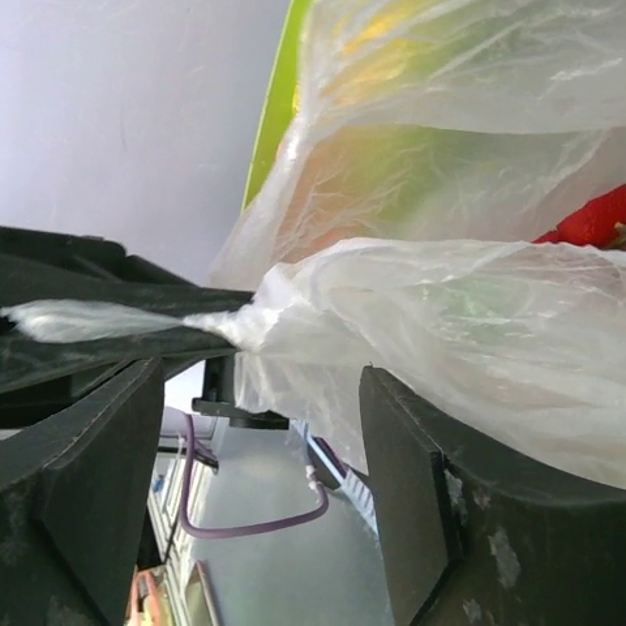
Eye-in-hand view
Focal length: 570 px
**Estimate the camera's range to the red strawberry at (612, 208). Report lengths in inches.**
About 12.2 inches

**Check: the red strawberry at (612, 208) lies to the left of the end effector?**
Nope

